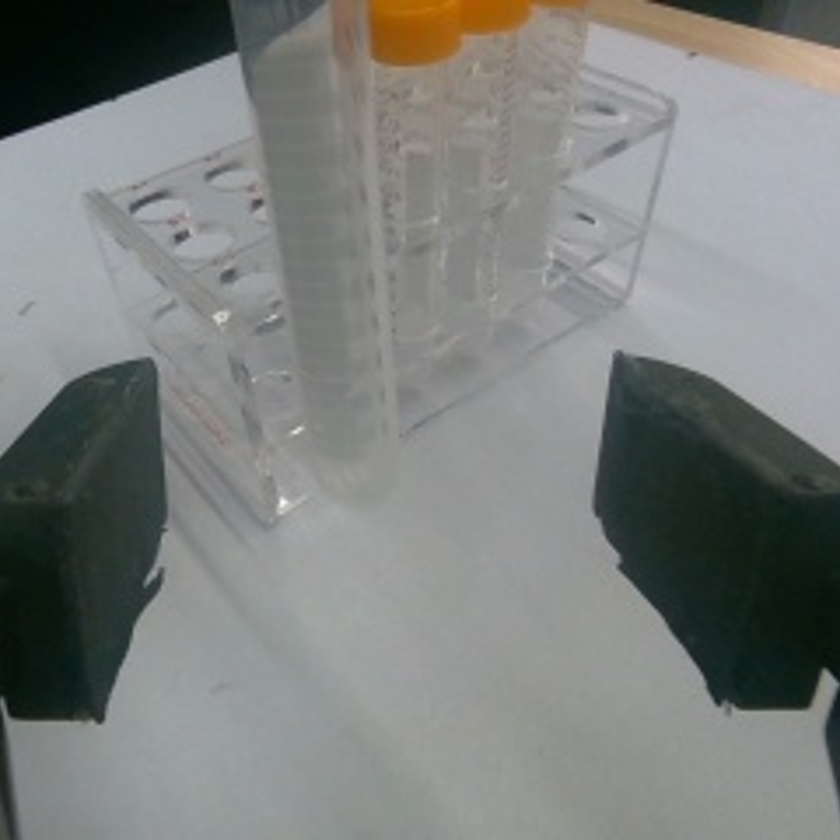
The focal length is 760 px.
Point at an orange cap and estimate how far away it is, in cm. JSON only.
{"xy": [428, 47], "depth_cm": 15.7}
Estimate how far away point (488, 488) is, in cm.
22.0
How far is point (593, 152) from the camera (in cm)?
21.3
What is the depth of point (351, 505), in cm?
21.9
